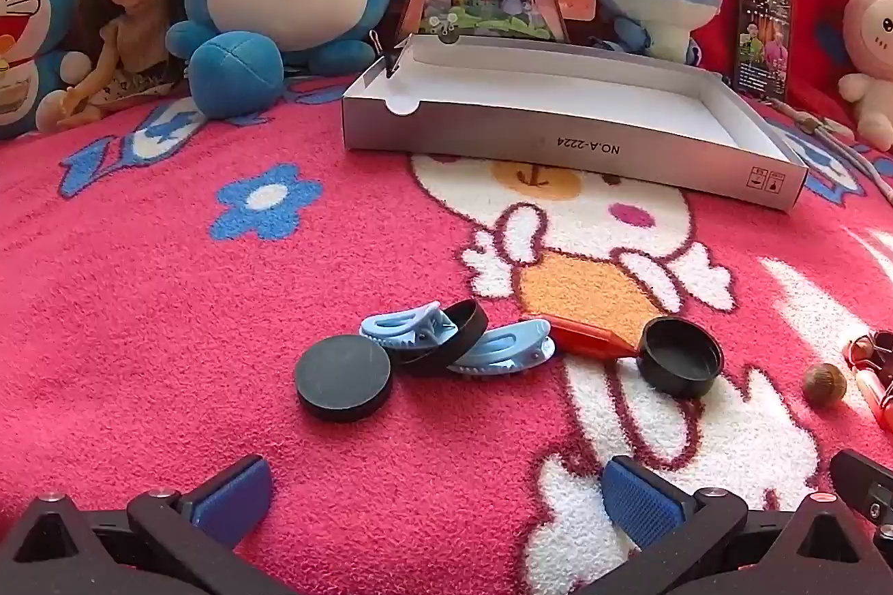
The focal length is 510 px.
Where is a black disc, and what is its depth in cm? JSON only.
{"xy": [343, 377], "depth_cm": 16.4}
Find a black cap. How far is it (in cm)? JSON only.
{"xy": [680, 357], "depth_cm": 17.6}
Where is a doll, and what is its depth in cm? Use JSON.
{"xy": [130, 13], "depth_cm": 36.2}
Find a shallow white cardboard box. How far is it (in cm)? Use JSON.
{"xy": [570, 135], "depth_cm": 26.7}
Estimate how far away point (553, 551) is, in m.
0.13
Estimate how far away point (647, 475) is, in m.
0.11
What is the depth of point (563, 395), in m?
0.17
